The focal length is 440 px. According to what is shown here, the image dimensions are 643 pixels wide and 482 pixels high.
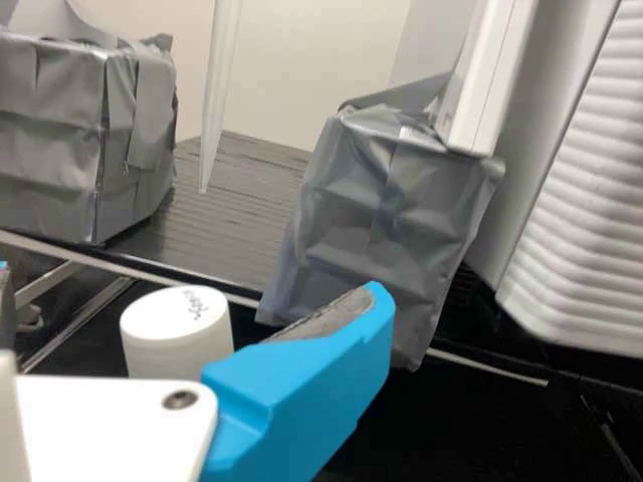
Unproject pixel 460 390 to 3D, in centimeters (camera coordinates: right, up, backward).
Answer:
(15.1, -16.1, -47.8)

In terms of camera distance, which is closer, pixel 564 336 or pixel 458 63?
pixel 564 336

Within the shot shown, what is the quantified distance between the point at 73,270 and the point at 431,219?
0.363m

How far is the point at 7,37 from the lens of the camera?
0.239 m

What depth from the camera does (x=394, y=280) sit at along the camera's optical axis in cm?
22.8

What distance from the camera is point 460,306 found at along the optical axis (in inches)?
12.06

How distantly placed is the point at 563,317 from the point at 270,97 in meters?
0.662

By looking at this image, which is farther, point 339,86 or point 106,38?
point 339,86

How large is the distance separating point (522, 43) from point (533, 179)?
0.067 meters

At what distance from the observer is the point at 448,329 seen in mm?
282

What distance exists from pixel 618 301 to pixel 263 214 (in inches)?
11.36

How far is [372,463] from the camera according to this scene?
362mm

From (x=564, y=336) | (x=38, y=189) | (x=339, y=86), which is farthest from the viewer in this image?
(x=339, y=86)

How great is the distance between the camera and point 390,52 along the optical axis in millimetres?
703

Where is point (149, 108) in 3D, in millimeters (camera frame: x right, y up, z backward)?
(-113, 88, -291)

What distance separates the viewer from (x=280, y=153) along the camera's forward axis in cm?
70.3

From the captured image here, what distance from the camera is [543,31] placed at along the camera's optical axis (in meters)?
0.239

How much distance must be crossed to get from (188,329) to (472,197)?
13.9cm

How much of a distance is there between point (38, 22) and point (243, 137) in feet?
1.618

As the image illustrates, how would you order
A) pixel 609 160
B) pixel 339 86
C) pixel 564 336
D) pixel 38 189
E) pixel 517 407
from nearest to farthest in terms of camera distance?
pixel 609 160
pixel 564 336
pixel 38 189
pixel 517 407
pixel 339 86

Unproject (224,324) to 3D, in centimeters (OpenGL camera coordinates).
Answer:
(-3.7, -3.2, -17.0)

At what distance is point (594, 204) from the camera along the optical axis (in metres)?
0.187
